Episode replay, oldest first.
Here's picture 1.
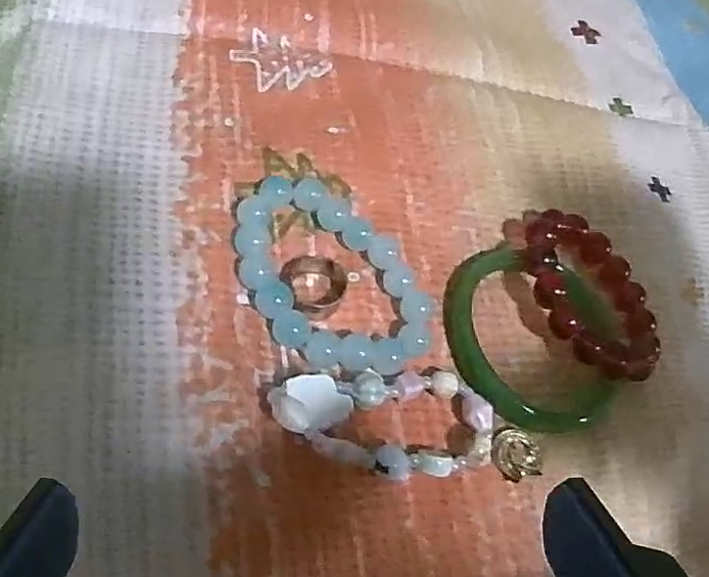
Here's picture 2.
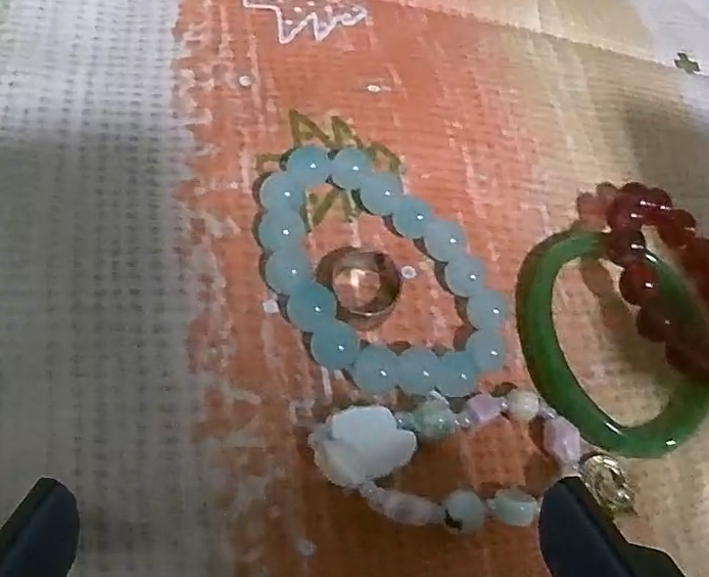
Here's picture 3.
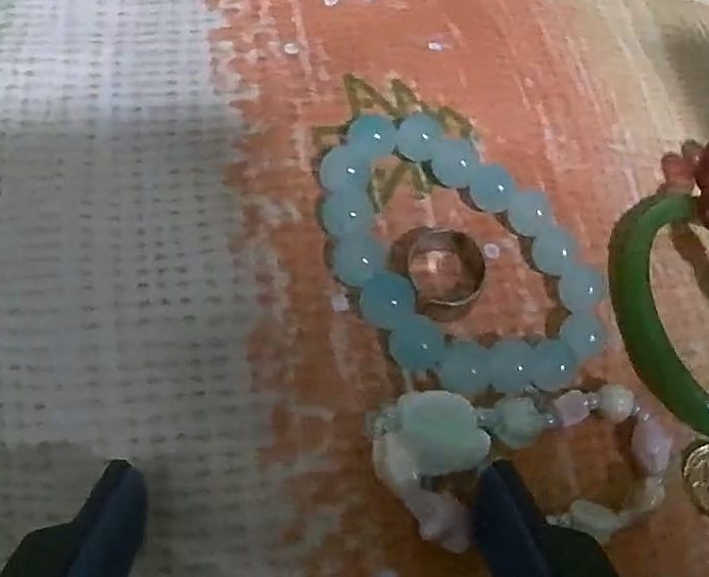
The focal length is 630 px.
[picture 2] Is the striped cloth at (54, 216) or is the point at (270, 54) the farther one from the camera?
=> The point at (270, 54)
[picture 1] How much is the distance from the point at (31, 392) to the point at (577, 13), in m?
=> 0.368 m
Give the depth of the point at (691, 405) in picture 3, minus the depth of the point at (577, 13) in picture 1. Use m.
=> -0.218 m
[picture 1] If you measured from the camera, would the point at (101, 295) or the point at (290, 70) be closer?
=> The point at (101, 295)
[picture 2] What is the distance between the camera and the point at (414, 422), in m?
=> 0.147 m
